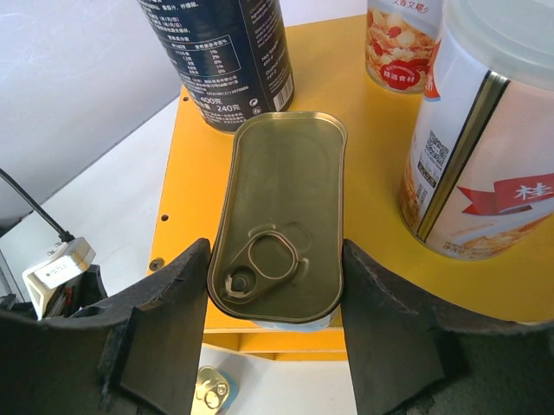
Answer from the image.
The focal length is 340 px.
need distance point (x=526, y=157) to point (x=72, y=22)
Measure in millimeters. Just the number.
754
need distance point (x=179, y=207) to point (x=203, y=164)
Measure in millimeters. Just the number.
34
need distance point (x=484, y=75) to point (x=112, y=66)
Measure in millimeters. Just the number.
782
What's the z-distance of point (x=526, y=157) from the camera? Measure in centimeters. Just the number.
9.5
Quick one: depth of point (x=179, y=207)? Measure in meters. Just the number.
0.217
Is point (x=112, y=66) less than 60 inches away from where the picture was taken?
Yes
